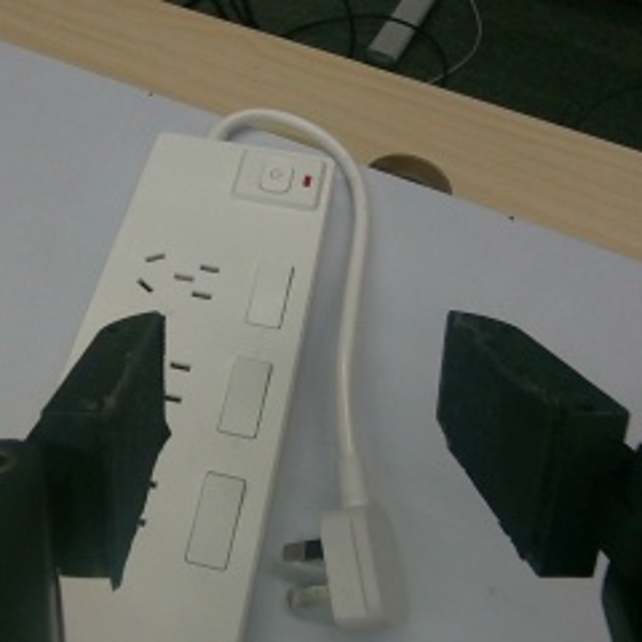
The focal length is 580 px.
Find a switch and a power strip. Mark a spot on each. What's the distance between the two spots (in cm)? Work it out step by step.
Switch: pixel (250, 378), depth: about 21.5 cm
Power strip: pixel (215, 258), depth: about 24.0 cm
Gap across the image: about 4.9 cm
Depth gap = 24.0 - 21.5 = 2.5 cm
Distance = sqrt(gap across the image^2 + depth gap^2) = sqrt(4.9^2 + 2.5^2) = 5.5 cm
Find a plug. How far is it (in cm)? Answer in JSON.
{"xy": [362, 589], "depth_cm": 17.3}
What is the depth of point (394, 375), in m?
0.241
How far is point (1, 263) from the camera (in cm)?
26.9
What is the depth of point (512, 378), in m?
0.077
